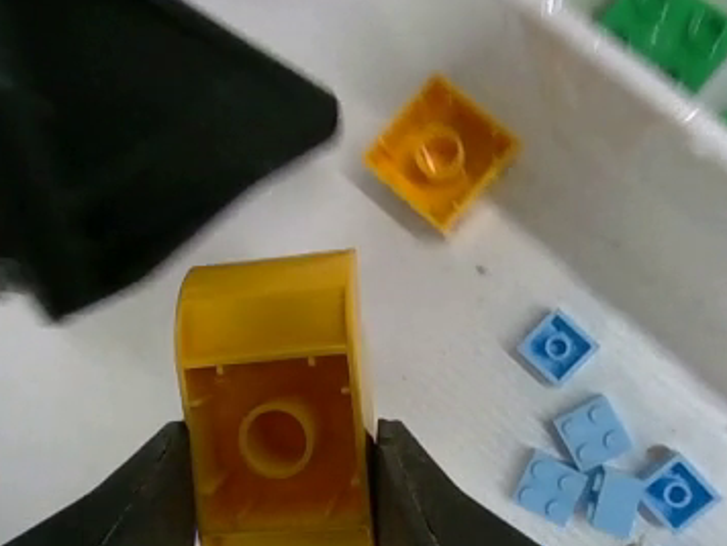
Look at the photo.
I'd like to know the width of the small yellow lego near (442, 152). My estimate is 0.031 m.
